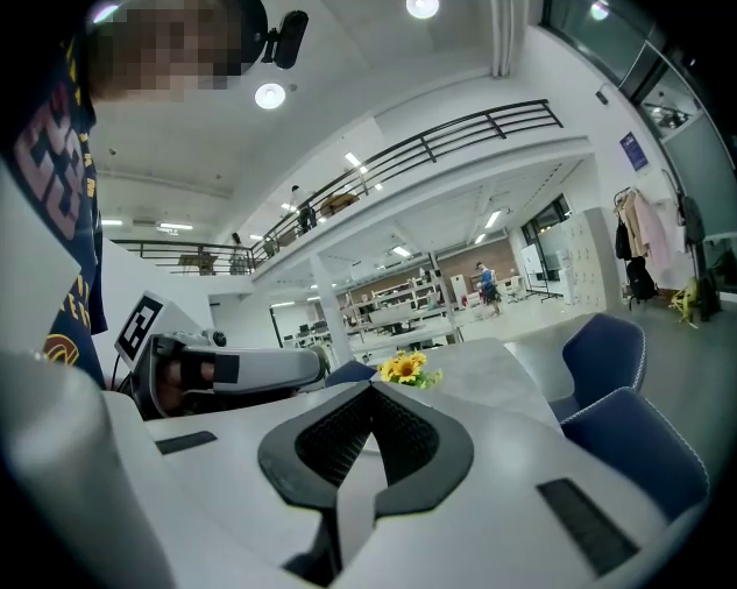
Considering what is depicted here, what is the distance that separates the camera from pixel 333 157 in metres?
4.240

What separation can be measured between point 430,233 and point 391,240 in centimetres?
120.4

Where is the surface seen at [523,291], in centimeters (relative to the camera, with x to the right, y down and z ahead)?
(549.3, -12.5, 505.0)

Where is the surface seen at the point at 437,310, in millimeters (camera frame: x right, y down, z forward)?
(1064, 243, 2611)

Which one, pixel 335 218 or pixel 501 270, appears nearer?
pixel 335 218

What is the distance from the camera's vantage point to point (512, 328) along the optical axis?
3020mm

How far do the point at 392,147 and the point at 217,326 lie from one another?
6012 millimetres

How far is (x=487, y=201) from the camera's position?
302.1 centimetres

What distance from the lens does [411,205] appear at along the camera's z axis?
2.514 meters

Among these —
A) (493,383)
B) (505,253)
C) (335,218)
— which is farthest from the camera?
(505,253)

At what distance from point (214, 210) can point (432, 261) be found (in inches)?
243.02

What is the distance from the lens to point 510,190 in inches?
114.33

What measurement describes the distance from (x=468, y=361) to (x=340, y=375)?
0.649 meters

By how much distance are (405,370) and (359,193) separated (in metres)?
3.524

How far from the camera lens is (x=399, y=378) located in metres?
0.518

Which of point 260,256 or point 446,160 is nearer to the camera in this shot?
point 446,160

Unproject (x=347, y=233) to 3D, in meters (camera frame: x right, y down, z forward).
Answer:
(-0.377, -1.097, 3.051)

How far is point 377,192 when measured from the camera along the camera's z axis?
261.4cm

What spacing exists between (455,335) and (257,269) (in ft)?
15.884

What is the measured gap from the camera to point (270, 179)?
12.683 ft

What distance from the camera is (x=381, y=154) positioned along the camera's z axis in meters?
2.726

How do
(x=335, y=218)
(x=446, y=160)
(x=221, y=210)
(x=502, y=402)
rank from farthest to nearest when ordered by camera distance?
(x=221, y=210), (x=335, y=218), (x=446, y=160), (x=502, y=402)

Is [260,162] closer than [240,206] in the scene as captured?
Yes
